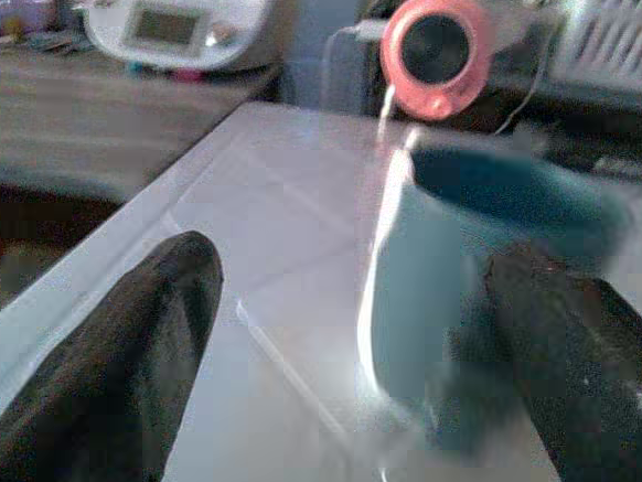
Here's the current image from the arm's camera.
Which is closest to the camera between pixel <206, 159> and pixel <555, 76>?
pixel <206, 159>
Compute the norm of the vector from pixel <464, 93> to pixel <555, 76>. In centimeters, please.
about 15.9 cm
Estimate the camera's range to pixel <157, 442>. In centimeters, please.
about 7.0 cm
Pixel <464, 93> is how far from the camera (centimeters)?
about 56.7 cm
How far into the scene is pixel <207, 50>, counting from the camera (centimeters)?
about 65.7 cm
So how far away from us is pixel <150, 8> in this picture (centimeters)?
about 68.2 cm
Pixel <584, 0> is how far from the camera (centimeters)?
about 56.6 cm
